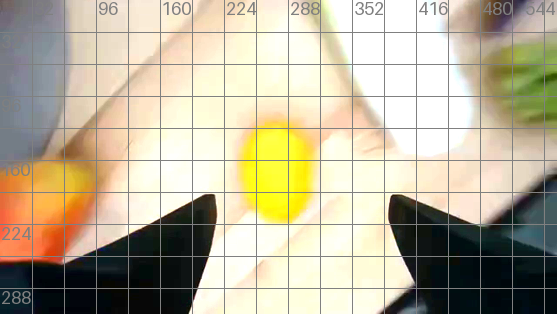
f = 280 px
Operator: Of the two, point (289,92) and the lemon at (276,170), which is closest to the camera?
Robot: lemon at (276,170)
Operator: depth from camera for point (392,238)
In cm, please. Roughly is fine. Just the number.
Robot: 29
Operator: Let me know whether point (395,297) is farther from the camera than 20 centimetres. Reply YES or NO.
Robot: YES
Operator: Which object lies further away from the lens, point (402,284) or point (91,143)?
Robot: point (402,284)
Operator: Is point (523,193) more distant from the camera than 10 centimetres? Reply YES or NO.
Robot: YES
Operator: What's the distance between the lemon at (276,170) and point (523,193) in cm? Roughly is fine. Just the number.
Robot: 29
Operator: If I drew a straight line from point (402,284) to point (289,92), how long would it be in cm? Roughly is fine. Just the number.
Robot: 25
